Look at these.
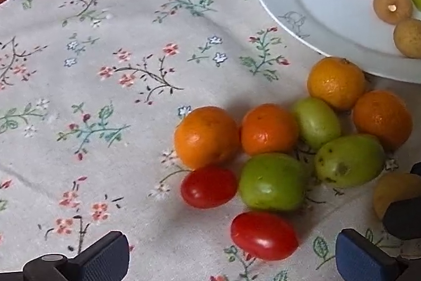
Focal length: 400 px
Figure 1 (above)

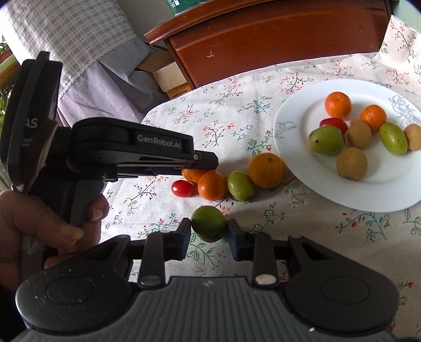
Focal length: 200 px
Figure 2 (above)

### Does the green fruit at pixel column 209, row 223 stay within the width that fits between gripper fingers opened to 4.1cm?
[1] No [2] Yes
[2]

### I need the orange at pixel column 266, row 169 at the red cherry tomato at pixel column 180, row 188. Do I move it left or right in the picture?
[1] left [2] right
[1]

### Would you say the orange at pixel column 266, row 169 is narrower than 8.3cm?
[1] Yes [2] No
[1]

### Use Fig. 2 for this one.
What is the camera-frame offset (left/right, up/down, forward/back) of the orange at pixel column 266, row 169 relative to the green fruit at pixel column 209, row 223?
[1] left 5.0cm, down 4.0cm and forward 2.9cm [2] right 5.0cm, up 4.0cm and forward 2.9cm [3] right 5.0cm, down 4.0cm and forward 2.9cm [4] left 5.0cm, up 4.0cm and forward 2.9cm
[2]

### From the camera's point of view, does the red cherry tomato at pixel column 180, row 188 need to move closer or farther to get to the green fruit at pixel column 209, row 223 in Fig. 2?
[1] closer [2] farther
[1]

